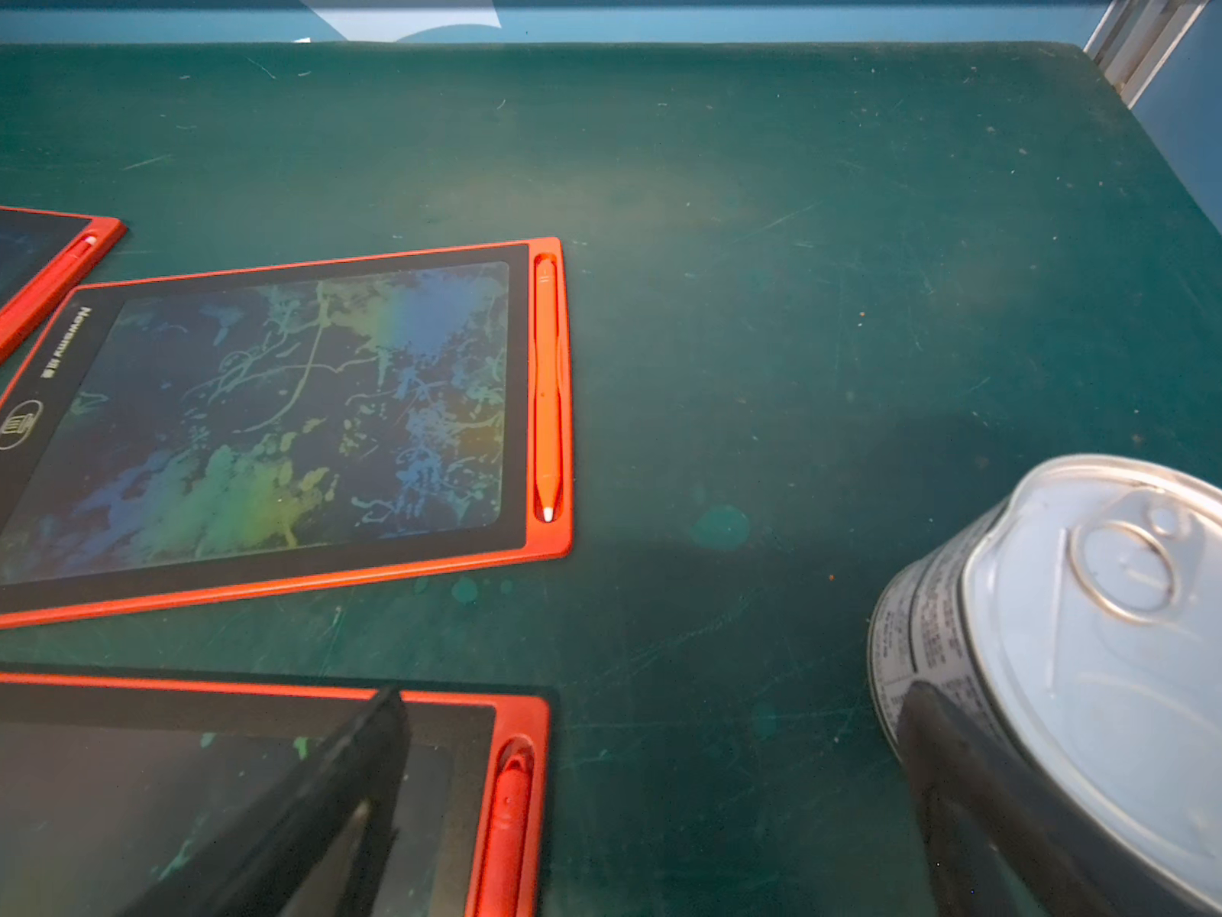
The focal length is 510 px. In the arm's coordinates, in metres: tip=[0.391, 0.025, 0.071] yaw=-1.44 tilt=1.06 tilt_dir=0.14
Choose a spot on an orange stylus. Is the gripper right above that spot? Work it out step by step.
Orange stylus: at (547, 380)
Where the gripper would land: (647, 750)
Gap right in the picture: about -0.042 m
Gap up in the picture: about 0.119 m
Picture right, in the arm's axes = (cos(yaw), sin(yaw)) = (cos(-1.44), sin(-1.44)) = (0.130, -0.991)
Picture up, in the arm's axes = (-sin(yaw), cos(yaw)) = (0.991, 0.130)
Move = gap right * picture right + gap up * picture up = -0.042 * (0.130, -0.991) + 0.119 * (0.991, 0.130) = (0.112, 0.057) m
New position = tip + move = (0.391, 0.025) + (0.112, 0.057) = (0.503, 0.082) m
Length of the move = sqrt(0.112^2 + 0.057^2) = 0.126 m
Lined up (within 0.02 m)? 0.126 >= 0.02, so no
